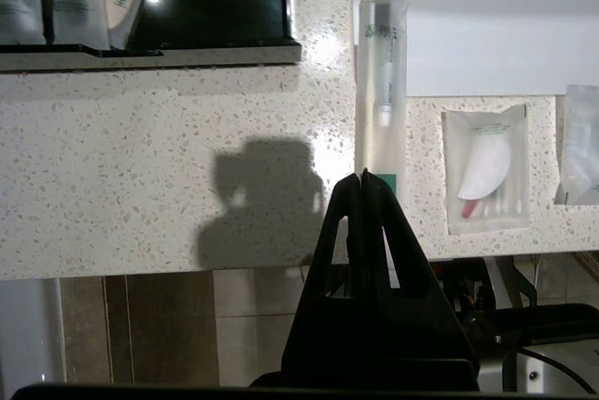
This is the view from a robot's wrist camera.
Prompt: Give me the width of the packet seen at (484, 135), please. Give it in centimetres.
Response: 6.4 centimetres wide.

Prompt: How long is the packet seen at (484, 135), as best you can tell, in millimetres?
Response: Estimated 92 millimetres.

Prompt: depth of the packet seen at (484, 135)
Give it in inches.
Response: 10.9 inches or so.

